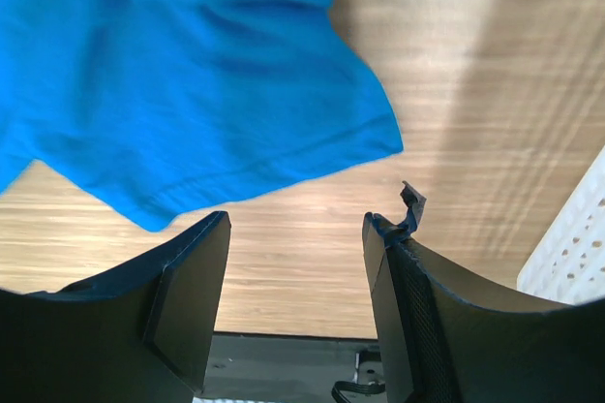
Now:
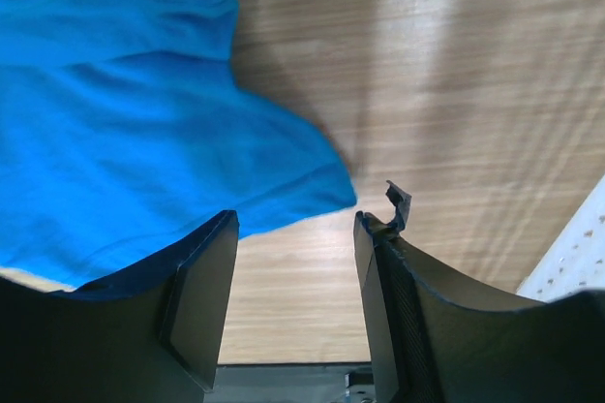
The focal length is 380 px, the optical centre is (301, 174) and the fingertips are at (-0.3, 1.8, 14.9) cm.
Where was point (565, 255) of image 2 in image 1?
[566, 230]
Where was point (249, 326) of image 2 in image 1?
[276, 288]
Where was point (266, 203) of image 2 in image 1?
[324, 149]
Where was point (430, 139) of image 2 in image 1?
[467, 101]
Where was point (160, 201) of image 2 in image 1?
[233, 141]
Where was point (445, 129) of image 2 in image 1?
[481, 92]
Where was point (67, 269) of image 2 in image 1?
[133, 202]
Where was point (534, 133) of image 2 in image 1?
[552, 102]
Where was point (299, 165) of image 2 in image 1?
[358, 114]
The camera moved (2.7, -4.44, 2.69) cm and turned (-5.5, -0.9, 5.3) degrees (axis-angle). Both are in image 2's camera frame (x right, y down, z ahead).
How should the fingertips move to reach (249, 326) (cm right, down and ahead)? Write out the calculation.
Same point in image 1: (276, 288)
Lens distortion: small
Corrected for the turn = (276, 288) rotated by (5.5, 0.9, -5.3) degrees = (291, 251)
Shift in y = 251 - 326 = -75 px
Pixels from centre = 251 - 174 = 77 px
Depth = (focal length * move down - pixels from centre * move ahead) / shift = (380 * (-4.44) - 77 * 2.69) / (-75) = (-1687.2 - 207.13) / (-75) = -1894.33 / (-75) = 25.3 cm
Right of the camera = (x - centre x) * depth / focal length = (249 - 301) * 25.3 / 380 = -3.5 cm
Down from the camera = (y - centre y) * depth / focal length = (326 - 174) * 25.3 / 380 = 10.1 cm
Offset = (right, down, depth) - fingertips = (-3.5, 10.1, 25.3) - (-0.3, 1.8, 14.9) = (-3.2, 8.3, 10.4) cm
Would the fingertips close on that exact spot? no
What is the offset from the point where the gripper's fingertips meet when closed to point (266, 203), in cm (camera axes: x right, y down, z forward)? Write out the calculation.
Same point in image 1: (324, 149)
Lens distortion: small
Corrected for the turn = (324, 149) rotated by (5.5, 0.9, -5.3) degrees = (326, 110)
Shift in y = 110 - 203 = -93 px
Pixels from centre = 110 - 174 = -64 px
Depth = (focal length * move down - pixels from centre * move ahead) / shift = (380 * (-4.44) - (-64) * 2.69) / (-93) = (-1687.2 - (-172.16)) / (-93) = -1515.04 / (-93) = 16.3 cm
Right of the camera = (x - centre x) * depth / focal length = (266 - 301) * 16.3 / 380 = -1.5 cm
Down from the camera = (y - centre y) * depth / focal length = (203 - 174) * 16.3 / 380 = 1.2 cm
Offset = (right, down, depth) - fingertips = (-1.5, 1.2, 16.3) - (-0.3, 1.8, 14.9) = (-1.2, -0.6, 1.4) cm
Would the fingertips close on that exact spot? maybe
